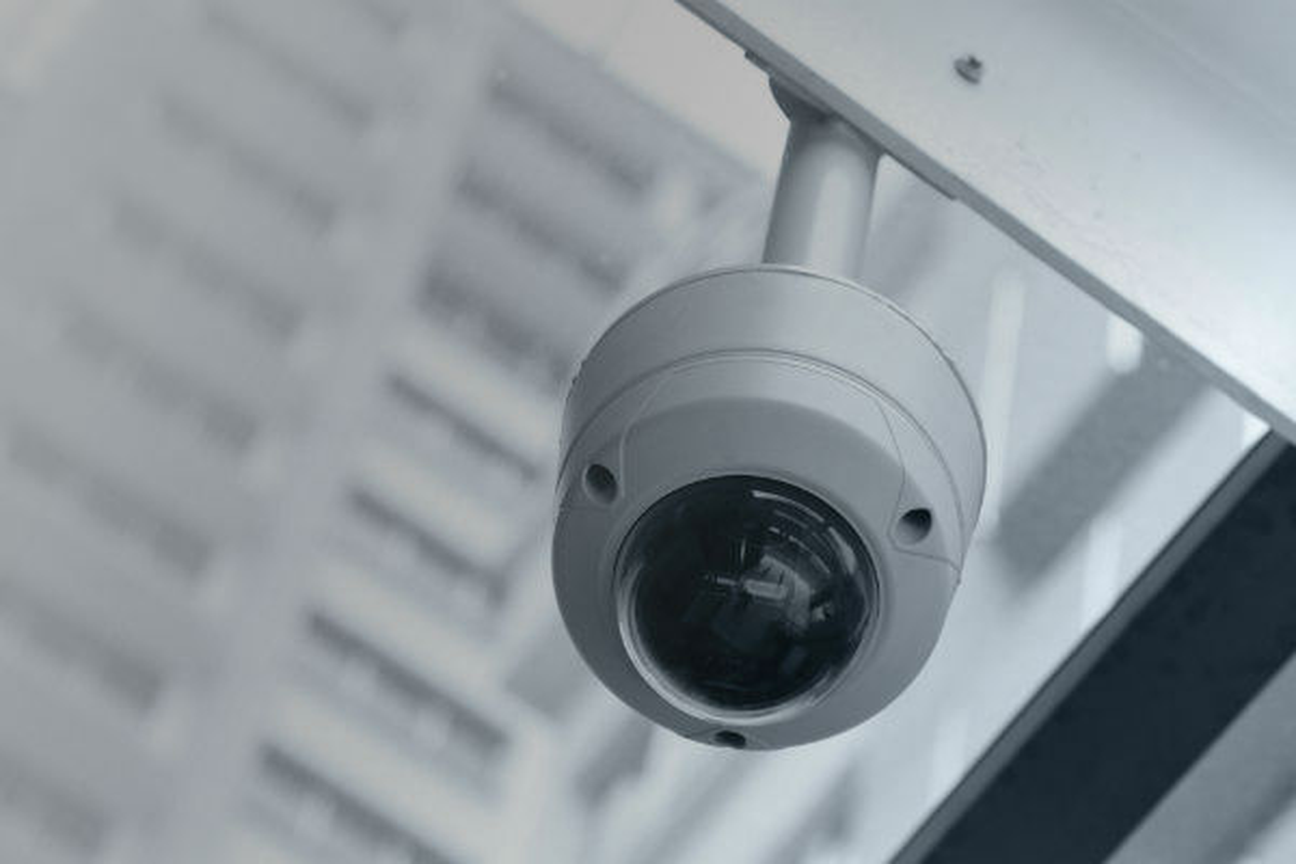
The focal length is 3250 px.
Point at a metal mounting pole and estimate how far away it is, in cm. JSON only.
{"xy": [821, 193], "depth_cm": 123.9}
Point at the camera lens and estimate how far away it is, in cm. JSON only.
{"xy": [744, 592], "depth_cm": 112.8}
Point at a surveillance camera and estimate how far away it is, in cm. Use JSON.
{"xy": [767, 480], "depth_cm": 113.2}
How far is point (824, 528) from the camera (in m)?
1.14
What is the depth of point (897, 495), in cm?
113.6
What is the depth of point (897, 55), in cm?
126.7
